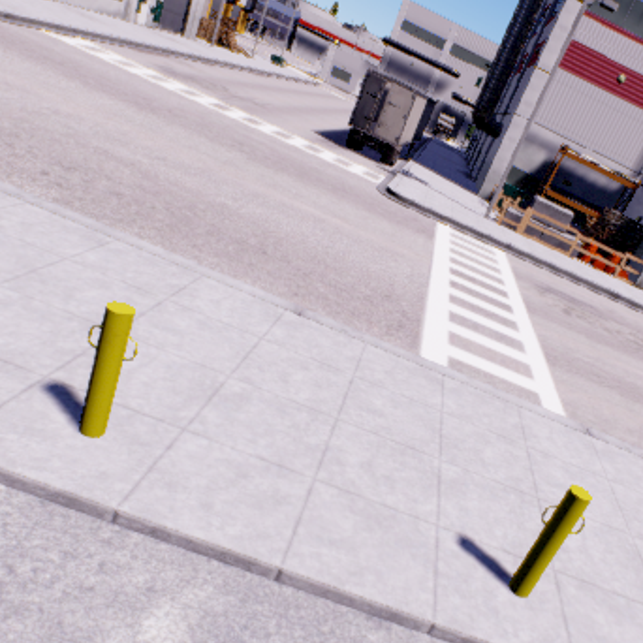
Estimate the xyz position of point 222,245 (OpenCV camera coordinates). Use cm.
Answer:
(-171, -137, 1187)

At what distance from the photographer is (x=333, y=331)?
30.4 ft

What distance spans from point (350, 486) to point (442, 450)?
169 cm

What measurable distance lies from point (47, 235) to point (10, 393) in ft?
12.4

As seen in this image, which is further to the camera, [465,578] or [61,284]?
[61,284]

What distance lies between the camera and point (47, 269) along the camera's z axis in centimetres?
798

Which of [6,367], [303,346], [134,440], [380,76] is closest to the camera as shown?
[134,440]

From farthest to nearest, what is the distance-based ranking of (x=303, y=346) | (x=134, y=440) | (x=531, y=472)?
1. (x=303, y=346)
2. (x=531, y=472)
3. (x=134, y=440)

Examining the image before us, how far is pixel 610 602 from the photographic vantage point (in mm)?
5411

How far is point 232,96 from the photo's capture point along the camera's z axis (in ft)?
109

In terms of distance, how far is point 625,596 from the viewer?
5.56 metres

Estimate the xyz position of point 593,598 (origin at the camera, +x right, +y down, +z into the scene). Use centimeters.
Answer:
(269, 275, 539)

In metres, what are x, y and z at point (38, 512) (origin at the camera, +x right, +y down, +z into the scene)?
(-2.01, 1.41, 4.73)

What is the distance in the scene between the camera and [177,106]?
2392 centimetres

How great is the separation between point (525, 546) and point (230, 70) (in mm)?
46268

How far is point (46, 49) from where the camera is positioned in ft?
77.9

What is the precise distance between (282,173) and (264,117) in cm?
1185

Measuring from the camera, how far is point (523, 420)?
28.5 ft

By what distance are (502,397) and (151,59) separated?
3040 centimetres

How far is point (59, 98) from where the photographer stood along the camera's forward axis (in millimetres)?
17704

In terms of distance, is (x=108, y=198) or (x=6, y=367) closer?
(x=6, y=367)

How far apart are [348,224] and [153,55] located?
2339 cm

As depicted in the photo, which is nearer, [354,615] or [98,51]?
[354,615]
